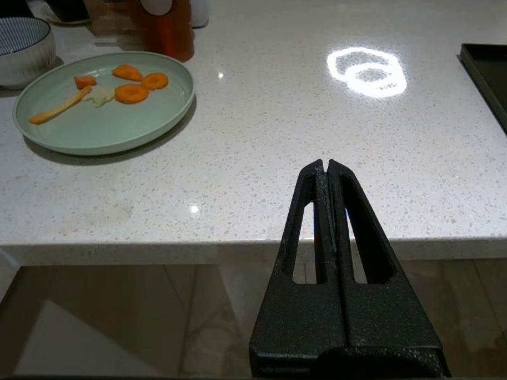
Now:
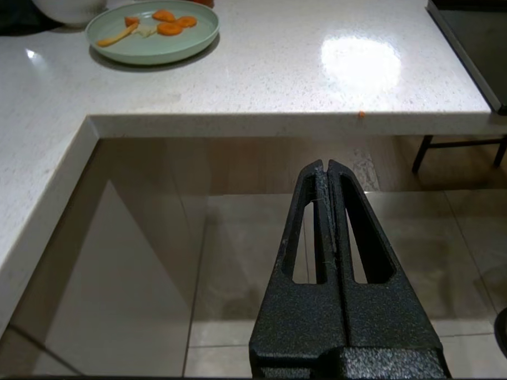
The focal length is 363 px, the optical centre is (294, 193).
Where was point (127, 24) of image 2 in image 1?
[79, 86]
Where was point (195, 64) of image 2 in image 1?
[159, 150]
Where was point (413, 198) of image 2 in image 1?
hidden
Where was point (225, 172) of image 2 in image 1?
hidden
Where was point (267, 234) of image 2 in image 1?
[264, 280]
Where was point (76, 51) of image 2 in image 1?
[6, 127]
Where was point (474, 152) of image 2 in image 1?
hidden
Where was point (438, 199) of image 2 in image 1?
hidden
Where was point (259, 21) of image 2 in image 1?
[249, 78]
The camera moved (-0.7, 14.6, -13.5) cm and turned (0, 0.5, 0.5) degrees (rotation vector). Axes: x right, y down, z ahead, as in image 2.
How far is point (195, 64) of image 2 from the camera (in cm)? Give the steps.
Match in image 1: (159, 150)
Lens distortion: small
With the camera's turn undone = (159, 150) rotated by (0, -0.5, -0.5) degrees = (155, 151)
Shift in y = 151 - 64 = 87 px
Pixels from centre = 151 - 193 = -42 px
Depth = (focal length * move down - pixels from centre * move ahead) / shift = (363 * 14.6 - (-42) * (-13.5)) / 87 = (5299.8 - 567) / 87 = 4732.8 / 87 = 54.4 cm
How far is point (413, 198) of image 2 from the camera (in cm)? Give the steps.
Match in image 1: hidden, so can't triangulate
Depth: about 157.1 cm
